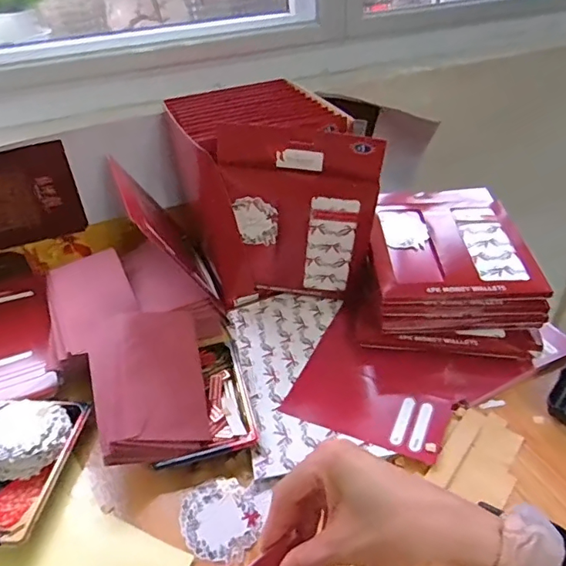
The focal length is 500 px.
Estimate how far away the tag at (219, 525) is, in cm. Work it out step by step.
Edge pixels: (178, 517), (266, 517)
Actual size ≈ 8.3 cm
Size in the image = 266 - 178 = 88 px
Distance from the camera = focal length · actual size / size in the image = 500 · 8.3 / 88 = 47.2 cm
